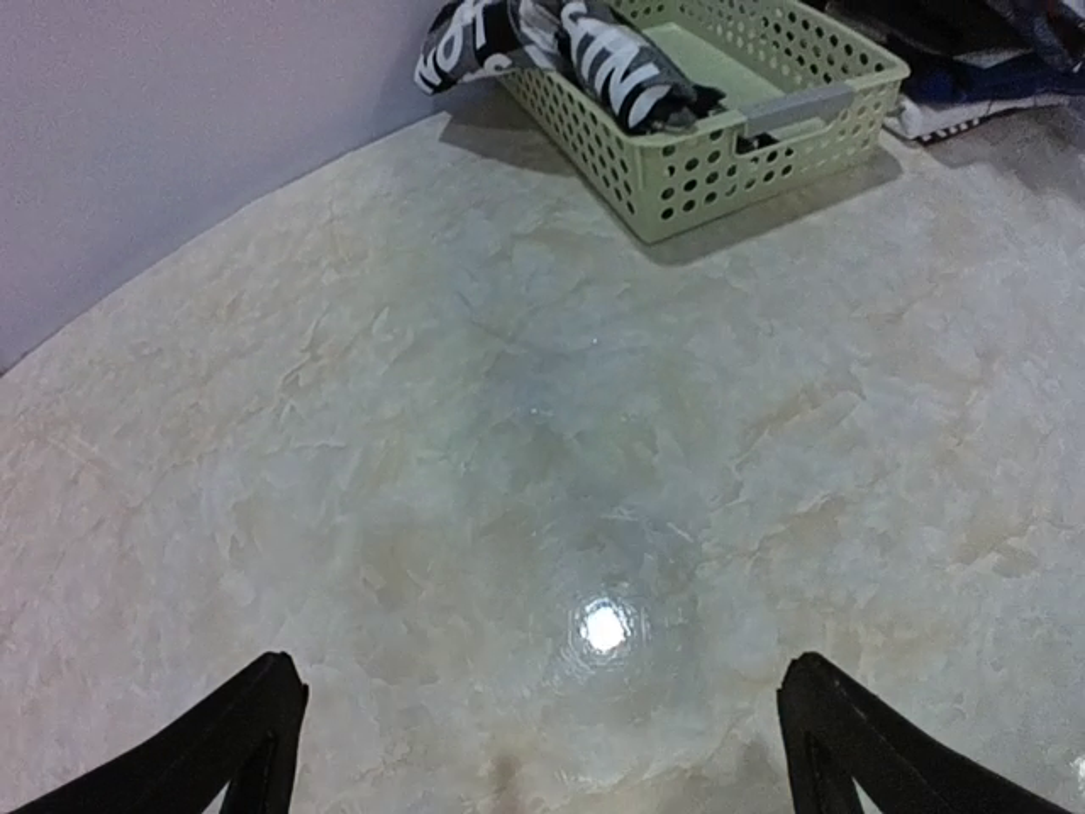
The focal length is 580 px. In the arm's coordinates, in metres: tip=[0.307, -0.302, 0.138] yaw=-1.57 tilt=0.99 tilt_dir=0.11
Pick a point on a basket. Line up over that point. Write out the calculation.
Basket: pixel (841, 89)
Where the gripper would land: (593, 707)
Gap right in the picture: about 0.162 m
Gap up in the picture: about 0.282 m
Picture right, in the arm's axes = (cos(yaw), sin(yaw)) = (cos(-1.57), sin(-1.57)) = (0.001, -1.000)
Picture up, in the arm's axes = (-sin(yaw), cos(yaw)) = (1.000, 0.001)
Move = gap right * picture right + gap up * picture up = 0.162 * (0.001, -1.000) + 0.282 * (1.000, 0.001) = (0.282, -0.162) m
New position = tip + move = (0.307, -0.302) + (0.282, -0.162) = (0.589, -0.464) m
Distance to move = sqrt(0.282^2 + (-0.162)^2) = 0.325 m
Lined up to begin with (within 0.02 m)? 0.325 >= 0.02, so no
